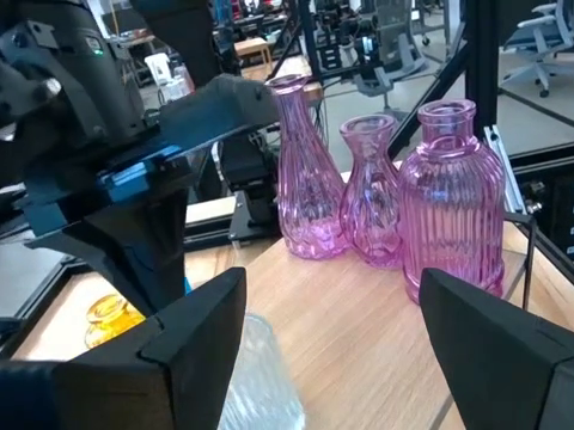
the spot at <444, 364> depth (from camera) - 0.090 meters
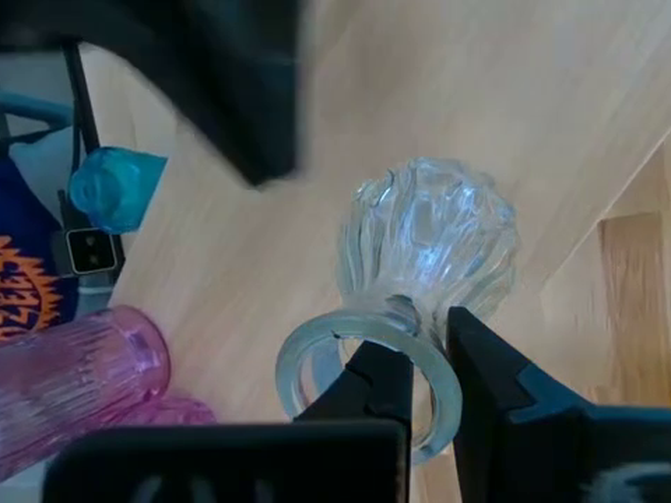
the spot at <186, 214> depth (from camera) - 0.261 meters
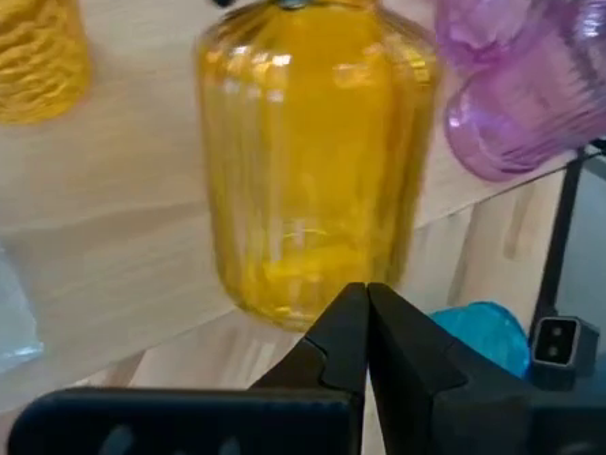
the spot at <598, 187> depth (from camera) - 1.605 meters
